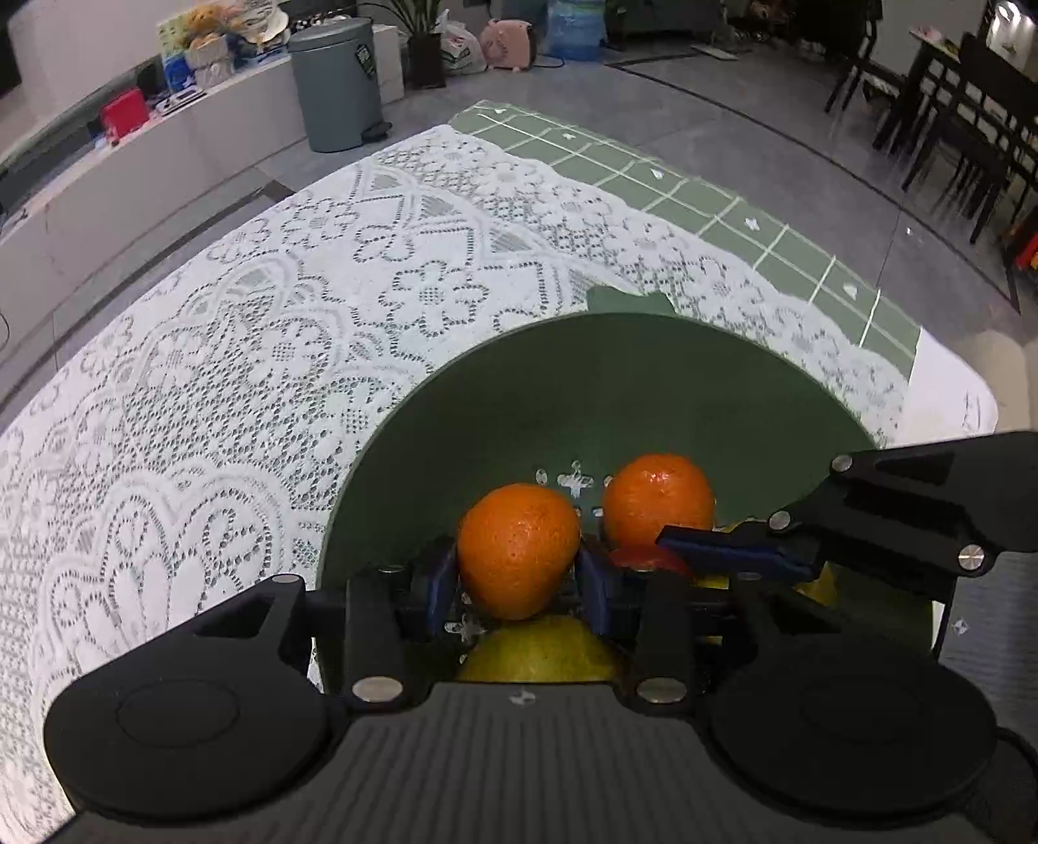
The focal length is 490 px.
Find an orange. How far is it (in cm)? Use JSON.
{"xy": [517, 549], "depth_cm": 13.3}
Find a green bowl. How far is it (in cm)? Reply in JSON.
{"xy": [584, 389], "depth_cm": 18.9}
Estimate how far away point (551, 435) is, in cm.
20.2
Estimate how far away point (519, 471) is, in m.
0.21
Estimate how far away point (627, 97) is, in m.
1.49
